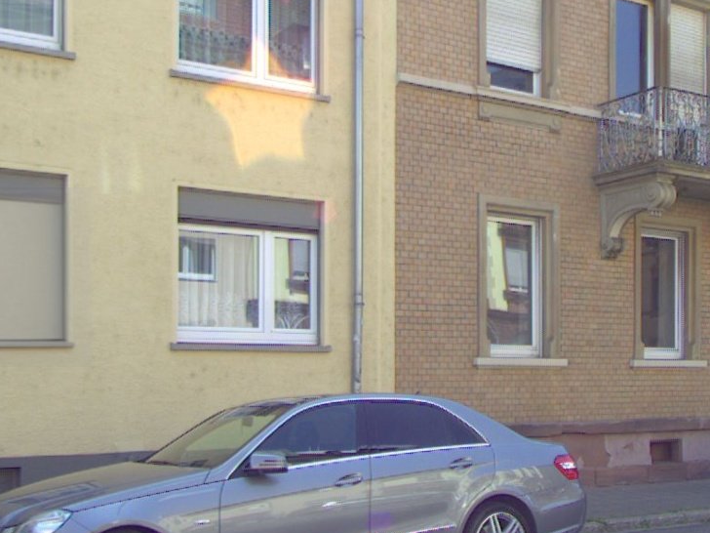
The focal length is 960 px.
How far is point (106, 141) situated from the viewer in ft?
32.4

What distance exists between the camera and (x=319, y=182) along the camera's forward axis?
1114cm

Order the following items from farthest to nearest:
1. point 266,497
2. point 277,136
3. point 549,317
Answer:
point 549,317
point 277,136
point 266,497

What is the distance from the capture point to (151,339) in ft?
32.7

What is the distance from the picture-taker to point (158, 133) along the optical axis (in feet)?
33.3

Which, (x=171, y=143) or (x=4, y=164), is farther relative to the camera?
(x=171, y=143)

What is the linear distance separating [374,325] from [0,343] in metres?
4.27

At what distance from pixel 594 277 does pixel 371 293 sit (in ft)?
11.8

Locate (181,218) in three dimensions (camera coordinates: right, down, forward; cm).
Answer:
(-187, -49, 1044)

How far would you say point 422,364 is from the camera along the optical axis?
11.7 metres

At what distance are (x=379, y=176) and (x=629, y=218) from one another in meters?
4.11

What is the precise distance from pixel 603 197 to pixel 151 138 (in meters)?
6.29

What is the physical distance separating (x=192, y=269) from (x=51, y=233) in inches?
66.6

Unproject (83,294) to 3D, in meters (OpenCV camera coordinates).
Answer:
(-2.72, 0.27, 9.62)

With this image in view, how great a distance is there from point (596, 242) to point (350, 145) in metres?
4.08

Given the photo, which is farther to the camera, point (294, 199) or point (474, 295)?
point (474, 295)

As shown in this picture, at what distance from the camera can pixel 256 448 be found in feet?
20.2

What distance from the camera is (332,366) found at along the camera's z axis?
36.3 feet

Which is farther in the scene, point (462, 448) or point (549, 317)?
point (549, 317)

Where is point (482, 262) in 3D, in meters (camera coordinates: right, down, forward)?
(1.99, -0.05, 15.12)

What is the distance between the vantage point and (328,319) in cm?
1105

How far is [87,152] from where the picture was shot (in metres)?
9.77

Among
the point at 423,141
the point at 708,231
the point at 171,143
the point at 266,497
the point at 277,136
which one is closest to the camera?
the point at 266,497
